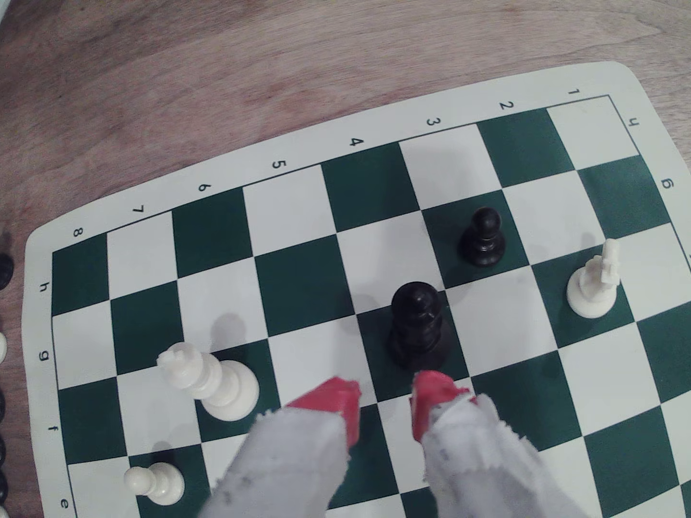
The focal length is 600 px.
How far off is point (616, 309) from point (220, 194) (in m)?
0.18

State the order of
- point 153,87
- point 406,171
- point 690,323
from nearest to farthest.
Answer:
point 690,323, point 406,171, point 153,87

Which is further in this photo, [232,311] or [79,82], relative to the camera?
[79,82]

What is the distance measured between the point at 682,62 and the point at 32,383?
1.258 feet

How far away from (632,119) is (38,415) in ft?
1.06

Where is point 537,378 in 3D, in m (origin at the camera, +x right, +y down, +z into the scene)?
(0.074, 0.046, 0.215)

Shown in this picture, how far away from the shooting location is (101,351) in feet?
0.81

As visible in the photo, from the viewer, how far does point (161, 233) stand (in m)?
0.27

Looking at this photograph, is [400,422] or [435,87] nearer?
[400,422]

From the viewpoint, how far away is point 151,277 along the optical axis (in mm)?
258

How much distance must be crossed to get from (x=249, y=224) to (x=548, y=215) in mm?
130

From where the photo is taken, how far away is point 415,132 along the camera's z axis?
0.27 m

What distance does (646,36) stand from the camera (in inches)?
10.77

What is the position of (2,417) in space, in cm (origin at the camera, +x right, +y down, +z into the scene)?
(-17.6, 8.0, 24.2)

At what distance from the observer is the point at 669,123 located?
0.25 meters

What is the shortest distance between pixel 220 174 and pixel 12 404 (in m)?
0.16

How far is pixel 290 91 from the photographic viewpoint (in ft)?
0.95

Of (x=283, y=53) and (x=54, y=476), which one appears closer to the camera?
(x=54, y=476)

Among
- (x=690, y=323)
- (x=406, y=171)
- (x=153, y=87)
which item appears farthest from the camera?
(x=153, y=87)

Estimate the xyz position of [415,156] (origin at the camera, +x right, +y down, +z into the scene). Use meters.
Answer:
(0.031, -0.046, 0.261)

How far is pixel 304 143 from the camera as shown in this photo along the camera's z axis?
0.895 feet

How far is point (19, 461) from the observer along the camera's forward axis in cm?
23.2
